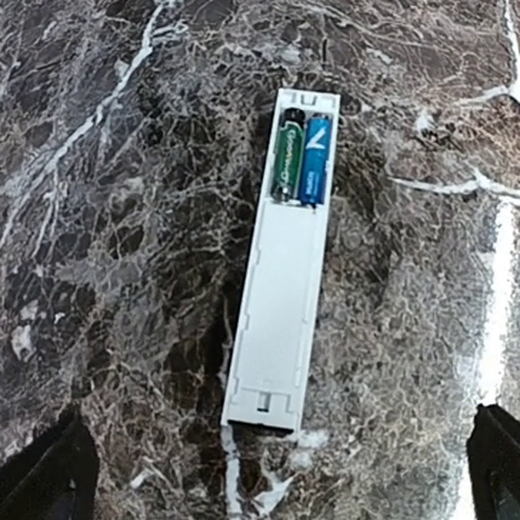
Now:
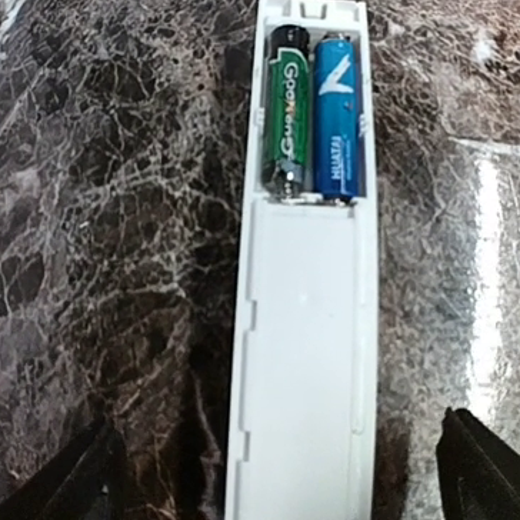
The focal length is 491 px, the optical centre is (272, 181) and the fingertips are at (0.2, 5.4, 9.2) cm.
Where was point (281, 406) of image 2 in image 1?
[267, 303]
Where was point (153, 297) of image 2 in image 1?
[206, 253]
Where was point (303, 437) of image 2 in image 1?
[276, 320]
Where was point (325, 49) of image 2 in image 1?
[312, 123]
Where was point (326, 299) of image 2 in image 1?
[295, 252]
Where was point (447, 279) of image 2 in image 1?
[375, 259]
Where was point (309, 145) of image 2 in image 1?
[298, 175]
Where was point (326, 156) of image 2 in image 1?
[304, 181]
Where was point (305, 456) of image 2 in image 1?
[276, 330]
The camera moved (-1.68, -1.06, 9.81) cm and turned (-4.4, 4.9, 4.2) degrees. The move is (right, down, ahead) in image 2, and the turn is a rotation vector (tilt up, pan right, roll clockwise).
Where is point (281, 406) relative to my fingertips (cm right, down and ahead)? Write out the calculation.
In image 1: (267, 303)
Lens distortion: too large to triangulate
Depth ≈ 8.8 cm
Right of the camera ≈ 0.2 cm
Down from the camera ≈ 4.3 cm
Offset = (right, down, depth) - fingertips = (0.2, 4.3, 8.8) - (0.2, 5.4, 9.2) = (0.0, -1.1, -0.4) cm
If I closed now, would that point be between the fingertips? maybe
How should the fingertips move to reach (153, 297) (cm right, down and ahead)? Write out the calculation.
In image 1: (206, 253)
Lens distortion: small
Corrected for the turn = (206, 253) rotated by (4.4, -4.9, -4.2) degrees = (168, 222)
Shift in y = 222 - 297 = -75 px
Pixels from centre = 222 - 181 = 41 px
Depth = (focal length × move down - pixels from centre × move ahead) / shift = (491 × (-1.06) - 41 × 9.81) / (-75) = (-520.46 - 402.21) / (-75) = -922.67 / (-75) = 12.3 cm
Right of the camera ≈ -3.1 cm
Down from the camera ≈ 3.0 cm
Offset = (right, down, depth) - fingertips = (-3.1, 3.0, 12.3) - (0.2, 5.4, 9.2) = (-3.3, -2.4, 3.1) cm
If I closed now, would that point be between the fingertips? no
